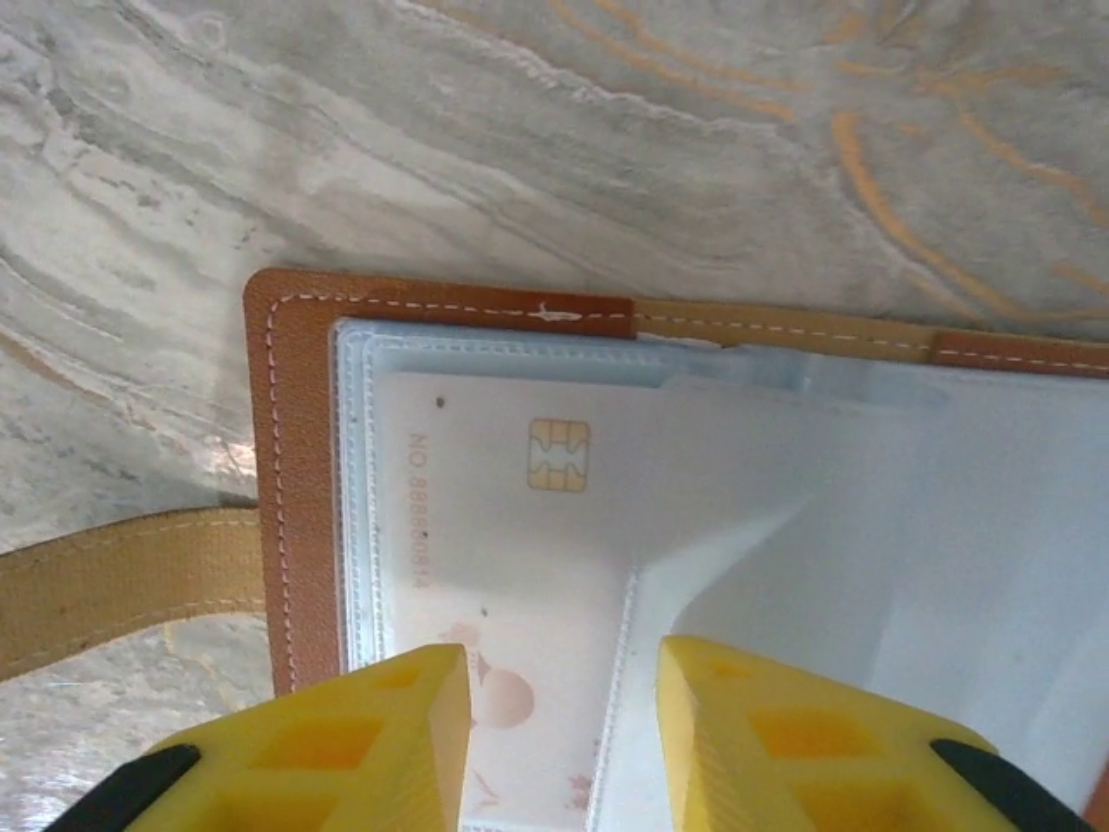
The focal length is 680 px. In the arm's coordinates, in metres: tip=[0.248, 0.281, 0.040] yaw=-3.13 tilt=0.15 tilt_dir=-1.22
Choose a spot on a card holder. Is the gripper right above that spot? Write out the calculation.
Card holder: at (288, 468)
Going straight down, the gripper lands at: (568, 600)
Offset right in the picture ~ -0.045 m
Offset up in the picture ~ 0.023 m
Picture right, in the arm's axes = (cos(yaw), sin(yaw)) = (cos(-3.13), sin(-3.13)) = (-1.000, -0.012)
Picture up, in the arm's axes = (-sin(yaw), cos(yaw)) = (0.012, -1.000)
Move = offset right * picture right + offset up * picture up = -0.045 * (-1.000, -0.012) + 0.023 * (0.012, -1.000) = (0.045, -0.022) m
Target = tip + move = (0.248, 0.281) + (0.045, -0.022) = (0.293, 0.259) m
Distance to move = sqrt(0.045**2 + (-0.022)**2) = 0.050 m
Lined up (within 0.02 m)? 0.050 >= 0.02, so no
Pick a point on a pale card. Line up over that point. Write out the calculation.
Pale card: at (520, 520)
Going straight down, the gripper lands at: (568, 600)
Offset right in the picture ~ -0.007 m
Offset up in the picture ~ 0.015 m
Picture right, in the arm's axes = (cos(yaw), sin(yaw)) = (cos(-3.13), sin(-3.13)) = (-1.000, -0.012)
Picture up, in the arm's axes = (-sin(yaw), cos(yaw)) = (0.012, -1.000)
Move = offset right * picture right + offset up * picture up = -0.007 * (-1.000, -0.012) + 0.015 * (0.012, -1.000) = (0.007, -0.015) m
Target = tip + move = (0.248, 0.281) + (0.007, -0.015) = (0.255, 0.266) m
Distance to move = sqrt(0.007**2 + (-0.015)**2) = 0.017 m
Lined up to begin with (within 0.02 m)? 0.017 < 0.02, so yes
